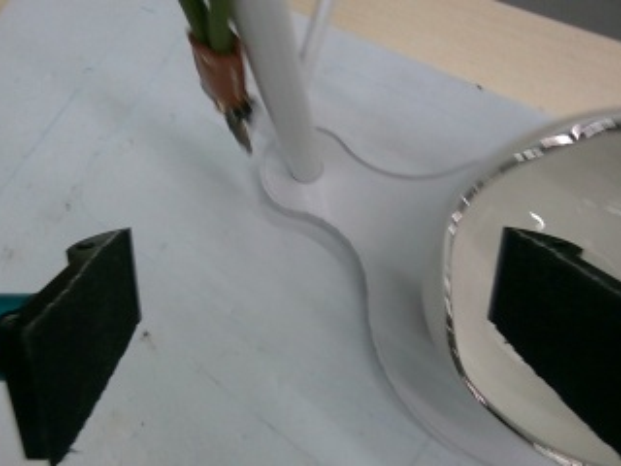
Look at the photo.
**Question:** What distance separates the point at 538,65 from the camera?
A. 11 centimeters
B. 17 centimeters
C. 27 centimeters
D. 43 centimeters
**Answer:** C

**Question:** Report the depth value at the point at 532,257.
A. 4 centimeters
B. 9 centimeters
**Answer:** B

**Question:** how far away is the point at 392,315 from the camera in this shot
A. 23 centimeters
B. 49 centimeters
C. 104 centimeters
D. 11 centimeters
**Answer:** A

**Question:** How far into the scene is the point at 418,76, counting from the camera?
A. 15 centimeters
B. 8 centimeters
C. 28 centimeters
D. 51 centimeters
**Answer:** C

**Question:** Next: the point at 598,150 or the point at 57,146, which is closer to the camera?
A. the point at 598,150
B. the point at 57,146
**Answer:** A

**Question:** how far away is the point at 259,395 from the camera in this shot
A. 11 centimeters
B. 24 centimeters
**Answer:** B

**Question:** In three-dimensional space, how far apart are the point at 418,76 and the point at 392,315?
A. 7 centimeters
B. 15 centimeters
**Answer:** B

